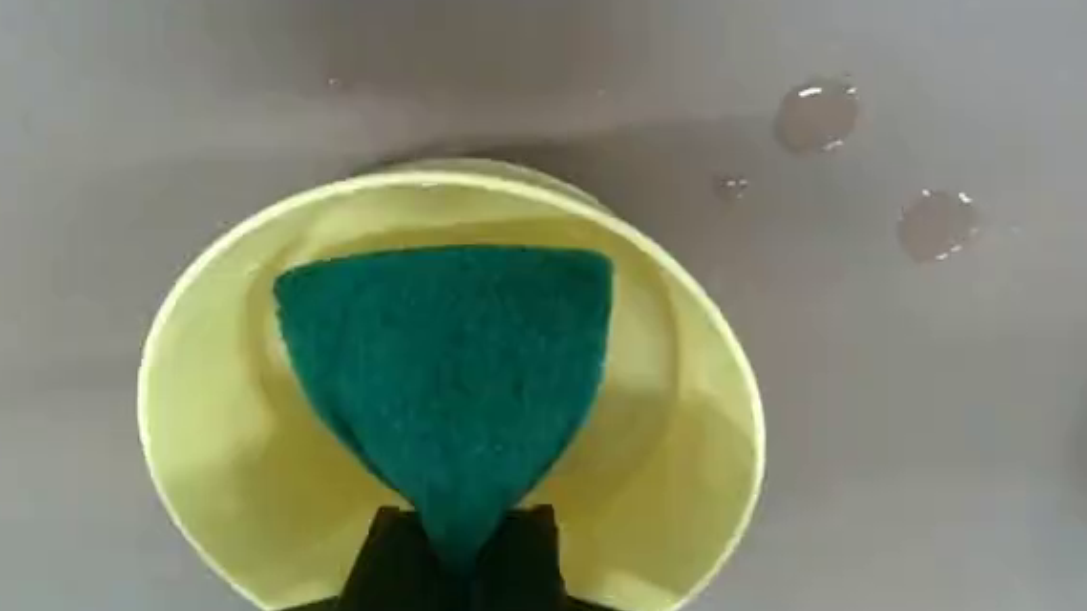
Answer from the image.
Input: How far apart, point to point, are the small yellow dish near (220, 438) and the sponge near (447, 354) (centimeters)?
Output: about 6.1 centimetres
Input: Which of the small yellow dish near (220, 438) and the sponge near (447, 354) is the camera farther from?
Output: the small yellow dish
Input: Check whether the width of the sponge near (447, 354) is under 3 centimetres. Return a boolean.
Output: false
